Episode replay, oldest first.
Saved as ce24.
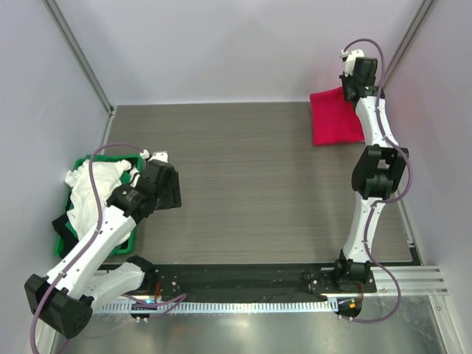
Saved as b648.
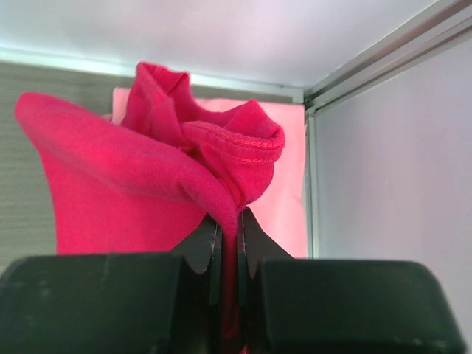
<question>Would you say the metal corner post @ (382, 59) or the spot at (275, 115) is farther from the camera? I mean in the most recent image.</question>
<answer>spot at (275, 115)</answer>
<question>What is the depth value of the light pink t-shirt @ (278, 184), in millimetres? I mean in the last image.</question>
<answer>360</answer>
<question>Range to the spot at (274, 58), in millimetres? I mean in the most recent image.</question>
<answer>329</answer>
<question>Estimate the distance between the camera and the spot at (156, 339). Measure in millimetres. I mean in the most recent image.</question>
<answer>34</answer>
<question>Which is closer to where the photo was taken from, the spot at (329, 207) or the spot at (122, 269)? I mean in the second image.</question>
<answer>spot at (122, 269)</answer>
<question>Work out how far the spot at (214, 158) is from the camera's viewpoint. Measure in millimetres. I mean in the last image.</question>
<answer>133</answer>
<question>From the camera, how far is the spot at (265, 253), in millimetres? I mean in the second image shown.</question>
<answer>84</answer>
